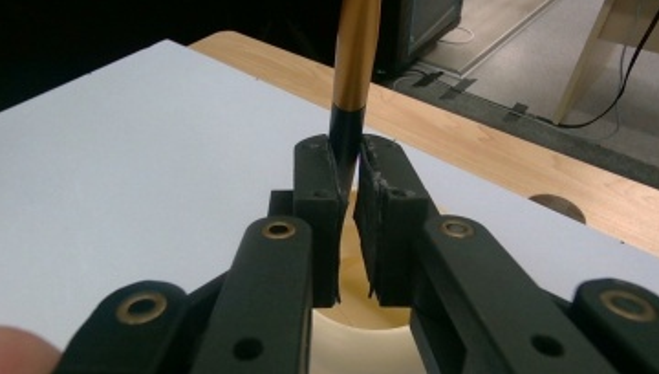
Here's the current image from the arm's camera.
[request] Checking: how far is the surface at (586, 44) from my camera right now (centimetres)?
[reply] 129.3
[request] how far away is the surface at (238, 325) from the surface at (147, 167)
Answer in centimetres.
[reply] 36.5
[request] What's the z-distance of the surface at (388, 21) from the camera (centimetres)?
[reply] 152.1
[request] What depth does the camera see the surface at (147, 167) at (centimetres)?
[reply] 37.8
